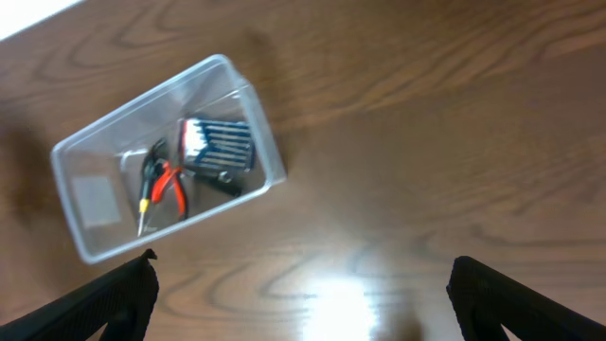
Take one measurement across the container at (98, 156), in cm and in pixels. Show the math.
Real span ≈ 32.2 cm
Edge pixels: (62, 203), (263, 113)
Apparent span = √((263 − 62)² + (203 − 113)²) = 220 px
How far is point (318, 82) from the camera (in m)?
0.45
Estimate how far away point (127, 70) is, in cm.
53.6
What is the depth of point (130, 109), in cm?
42.6
